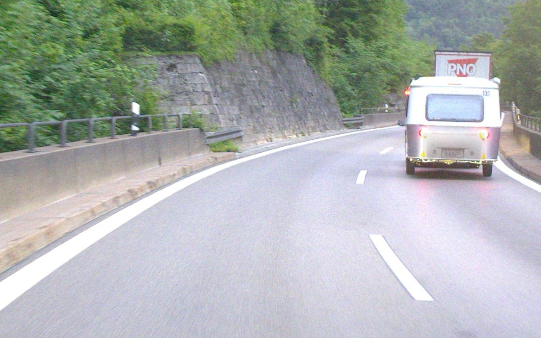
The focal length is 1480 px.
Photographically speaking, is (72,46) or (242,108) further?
(242,108)

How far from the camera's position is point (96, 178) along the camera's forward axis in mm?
22884

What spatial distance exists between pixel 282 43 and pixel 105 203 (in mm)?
43819

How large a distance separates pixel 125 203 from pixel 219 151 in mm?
18833

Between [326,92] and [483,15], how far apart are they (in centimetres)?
1211

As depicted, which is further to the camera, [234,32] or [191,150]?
[234,32]

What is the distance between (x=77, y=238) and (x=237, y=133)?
88.8 feet

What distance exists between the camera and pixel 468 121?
31545 millimetres

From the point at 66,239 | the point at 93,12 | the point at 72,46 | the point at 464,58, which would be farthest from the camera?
the point at 464,58

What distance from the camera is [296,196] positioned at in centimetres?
2549

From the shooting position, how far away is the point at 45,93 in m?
36.8

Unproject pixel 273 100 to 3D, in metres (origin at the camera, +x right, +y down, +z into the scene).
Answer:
(0.10, -2.63, 57.36)

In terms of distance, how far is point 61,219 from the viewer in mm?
17600

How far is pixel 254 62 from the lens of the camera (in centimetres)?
5582

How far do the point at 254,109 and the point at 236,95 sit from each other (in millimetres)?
3028

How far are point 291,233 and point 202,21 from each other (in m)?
29.0

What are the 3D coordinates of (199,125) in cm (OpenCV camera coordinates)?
(-186, -115, 3897)

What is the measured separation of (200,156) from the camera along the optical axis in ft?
122

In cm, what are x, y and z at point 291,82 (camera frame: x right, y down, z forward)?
(89, -371, 6384)

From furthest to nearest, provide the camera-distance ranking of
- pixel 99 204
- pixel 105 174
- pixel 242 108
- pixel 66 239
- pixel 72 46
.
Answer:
pixel 242 108, pixel 72 46, pixel 105 174, pixel 99 204, pixel 66 239

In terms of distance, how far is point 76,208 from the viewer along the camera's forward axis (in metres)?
19.4

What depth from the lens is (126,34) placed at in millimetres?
43294

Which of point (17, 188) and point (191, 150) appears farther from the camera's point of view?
point (191, 150)
